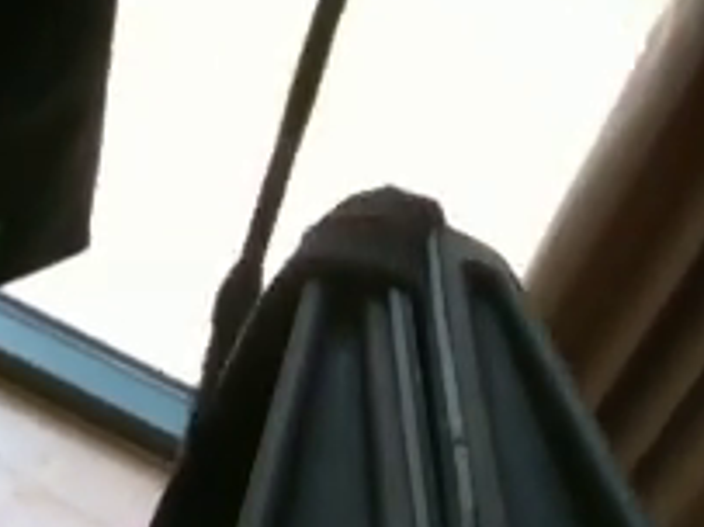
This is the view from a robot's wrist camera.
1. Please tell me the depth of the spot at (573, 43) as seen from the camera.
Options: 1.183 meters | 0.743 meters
1.183 meters
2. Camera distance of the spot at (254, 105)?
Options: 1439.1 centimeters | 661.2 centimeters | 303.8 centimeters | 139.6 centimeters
139.6 centimeters
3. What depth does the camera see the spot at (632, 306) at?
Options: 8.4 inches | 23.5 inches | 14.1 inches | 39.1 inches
39.1 inches
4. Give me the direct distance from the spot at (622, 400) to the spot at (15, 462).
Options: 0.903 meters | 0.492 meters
0.903 meters
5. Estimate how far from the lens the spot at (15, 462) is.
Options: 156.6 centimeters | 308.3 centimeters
156.6 centimeters
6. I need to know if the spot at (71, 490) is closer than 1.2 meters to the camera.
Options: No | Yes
No
